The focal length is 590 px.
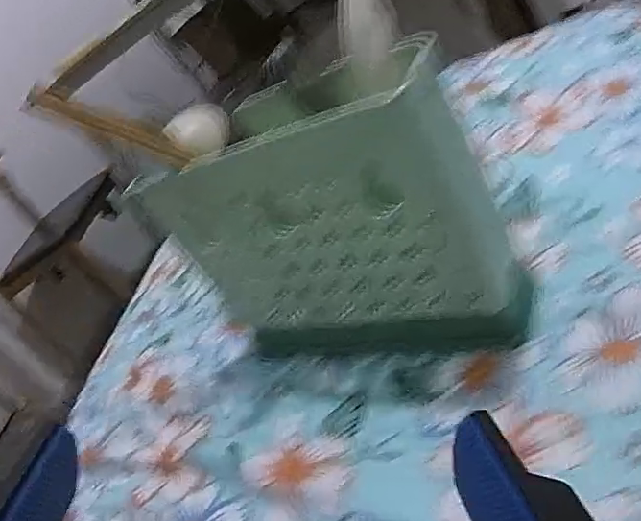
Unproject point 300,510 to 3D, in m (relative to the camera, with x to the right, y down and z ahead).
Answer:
(-0.008, 0.120, 0.265)

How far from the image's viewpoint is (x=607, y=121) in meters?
0.337

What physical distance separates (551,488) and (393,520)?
0.540 feet

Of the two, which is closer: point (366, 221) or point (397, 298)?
point (366, 221)

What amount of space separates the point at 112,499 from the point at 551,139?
1.193ft

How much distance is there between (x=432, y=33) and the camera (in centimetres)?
148.6

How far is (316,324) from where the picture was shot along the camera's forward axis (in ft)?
1.119

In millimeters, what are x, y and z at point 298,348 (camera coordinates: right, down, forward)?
(-13, 54, 362)

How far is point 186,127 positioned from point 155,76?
205.4cm

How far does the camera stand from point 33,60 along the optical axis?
195.0 cm

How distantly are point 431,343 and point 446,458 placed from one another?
74 millimetres

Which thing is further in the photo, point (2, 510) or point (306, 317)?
point (306, 317)

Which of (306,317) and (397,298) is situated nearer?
(397,298)

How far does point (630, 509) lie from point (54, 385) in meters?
1.847

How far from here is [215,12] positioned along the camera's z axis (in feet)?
6.236

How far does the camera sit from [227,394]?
35.7cm

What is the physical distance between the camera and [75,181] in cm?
198.1

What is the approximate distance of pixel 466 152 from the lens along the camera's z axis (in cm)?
25.3

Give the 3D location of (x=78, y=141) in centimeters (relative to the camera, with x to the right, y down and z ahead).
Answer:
(-89.4, -45.0, 204.1)

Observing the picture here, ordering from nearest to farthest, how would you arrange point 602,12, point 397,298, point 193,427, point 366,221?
point 366,221, point 397,298, point 193,427, point 602,12

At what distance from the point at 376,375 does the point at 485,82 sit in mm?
263

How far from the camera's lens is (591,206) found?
0.300 m

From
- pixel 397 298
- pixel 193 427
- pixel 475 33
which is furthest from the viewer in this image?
pixel 475 33
